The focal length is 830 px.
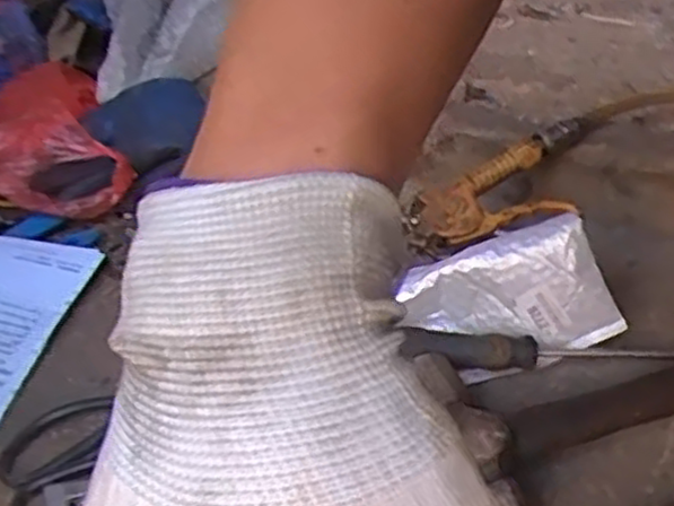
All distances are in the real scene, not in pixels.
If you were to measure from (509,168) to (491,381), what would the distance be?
17.6 centimetres

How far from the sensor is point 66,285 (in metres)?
0.69

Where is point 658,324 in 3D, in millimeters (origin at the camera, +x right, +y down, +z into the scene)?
(238, 53, 592)

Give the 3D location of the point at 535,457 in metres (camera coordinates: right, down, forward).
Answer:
(0.121, 0.125, 0.497)

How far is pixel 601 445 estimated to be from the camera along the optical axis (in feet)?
1.66

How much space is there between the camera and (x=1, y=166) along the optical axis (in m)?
0.73

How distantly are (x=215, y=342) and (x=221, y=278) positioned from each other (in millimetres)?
14

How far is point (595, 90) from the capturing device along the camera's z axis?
77.1 centimetres

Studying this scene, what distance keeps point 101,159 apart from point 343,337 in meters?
0.60

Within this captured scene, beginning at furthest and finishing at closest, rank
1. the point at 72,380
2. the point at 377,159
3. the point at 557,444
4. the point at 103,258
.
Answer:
1. the point at 103,258
2. the point at 72,380
3. the point at 557,444
4. the point at 377,159

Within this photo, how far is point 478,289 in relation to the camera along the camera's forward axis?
1.889 feet

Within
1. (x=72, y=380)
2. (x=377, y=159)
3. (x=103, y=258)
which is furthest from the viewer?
(x=103, y=258)

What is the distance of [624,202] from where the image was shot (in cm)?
67.8

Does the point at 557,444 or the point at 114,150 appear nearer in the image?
the point at 557,444

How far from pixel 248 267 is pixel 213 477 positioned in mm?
43

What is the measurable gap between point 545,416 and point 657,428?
0.08m

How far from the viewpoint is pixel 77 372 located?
0.63 metres

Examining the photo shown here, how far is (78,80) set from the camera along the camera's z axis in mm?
822

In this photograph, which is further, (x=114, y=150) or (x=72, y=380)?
(x=114, y=150)

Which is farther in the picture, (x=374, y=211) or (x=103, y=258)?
(x=103, y=258)

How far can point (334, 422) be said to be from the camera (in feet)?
0.55

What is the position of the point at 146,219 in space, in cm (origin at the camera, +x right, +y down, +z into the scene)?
(-4.4, -0.8, 20.1)

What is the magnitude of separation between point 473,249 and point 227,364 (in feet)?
1.37
